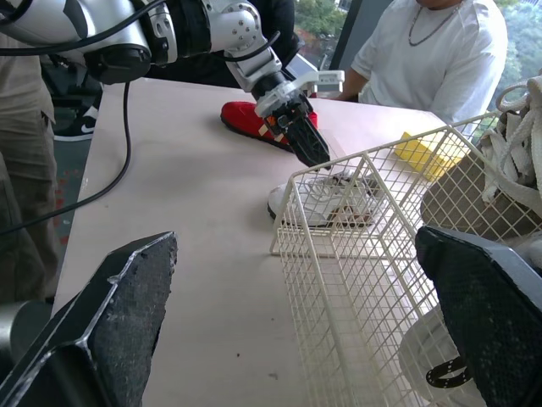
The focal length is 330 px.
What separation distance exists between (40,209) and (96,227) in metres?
0.645

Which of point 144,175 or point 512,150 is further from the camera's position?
point 144,175

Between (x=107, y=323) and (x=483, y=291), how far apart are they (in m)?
0.078

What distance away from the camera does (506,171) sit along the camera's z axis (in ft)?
0.800

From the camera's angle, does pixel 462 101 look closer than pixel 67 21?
No

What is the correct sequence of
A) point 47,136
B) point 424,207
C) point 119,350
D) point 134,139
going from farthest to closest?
point 47,136 → point 134,139 → point 424,207 → point 119,350

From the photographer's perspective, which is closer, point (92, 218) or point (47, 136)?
point (92, 218)

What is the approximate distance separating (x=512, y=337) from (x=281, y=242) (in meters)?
0.322

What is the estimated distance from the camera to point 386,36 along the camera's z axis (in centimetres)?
105.4

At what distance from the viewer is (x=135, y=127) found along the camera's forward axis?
50.2 centimetres

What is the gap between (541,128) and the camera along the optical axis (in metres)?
0.224

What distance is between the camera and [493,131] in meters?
0.256

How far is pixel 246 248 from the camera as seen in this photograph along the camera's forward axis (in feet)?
1.240

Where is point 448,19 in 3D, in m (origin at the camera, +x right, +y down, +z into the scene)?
(0.500, -0.522, 0.918)

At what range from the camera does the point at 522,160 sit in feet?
0.766

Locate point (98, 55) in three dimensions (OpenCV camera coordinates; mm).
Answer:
(-160, -139, 304)

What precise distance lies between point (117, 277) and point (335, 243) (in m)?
0.360

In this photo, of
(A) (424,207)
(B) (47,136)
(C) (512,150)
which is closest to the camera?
(C) (512,150)

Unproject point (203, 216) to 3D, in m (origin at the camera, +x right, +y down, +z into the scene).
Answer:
(-0.081, 0.014, 0.399)

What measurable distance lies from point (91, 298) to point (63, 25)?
304 millimetres

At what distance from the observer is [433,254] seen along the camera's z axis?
9.3 cm

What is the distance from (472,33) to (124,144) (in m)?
0.943

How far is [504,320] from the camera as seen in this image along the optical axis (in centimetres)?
6.6
